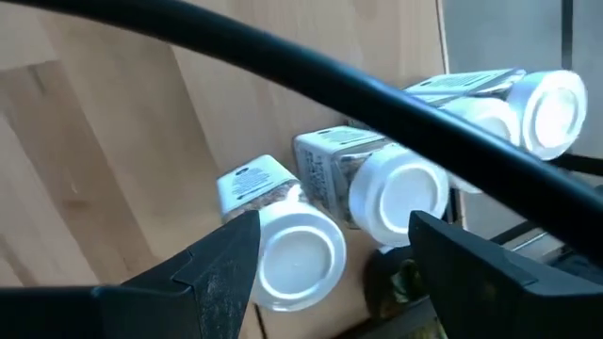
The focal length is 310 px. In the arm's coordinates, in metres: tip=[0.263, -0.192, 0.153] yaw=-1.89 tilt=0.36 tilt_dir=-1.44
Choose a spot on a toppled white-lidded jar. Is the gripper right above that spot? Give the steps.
Toppled white-lidded jar: pixel (302, 243)
Spot straight below the gripper: (305, 198)
Gap right in the image ≈ -0.004 m
Gap up in the image ≈ -0.017 m
Image right, in the arm's axes = (cos(yaw), sin(yaw)) = (cos(-1.89), sin(-1.89)) = (-0.314, -0.949)
Image up, in the arm's axes = (-sin(yaw), cos(yaw)) = (0.949, -0.314)
Move = gap right × image right + gap up × image up = -0.004 × (-0.314, -0.949) + (-0.017) × (0.949, -0.314) = (-0.015, 0.009) m
New position = tip + move = (0.263, -0.192) + (-0.015, 0.009) = (0.248, -0.183) m
Distance to move = √((-0.015)² + 0.009²) = 0.017 m
Lined up (within 0.02 m)? 0.017 < 0.02, so yes
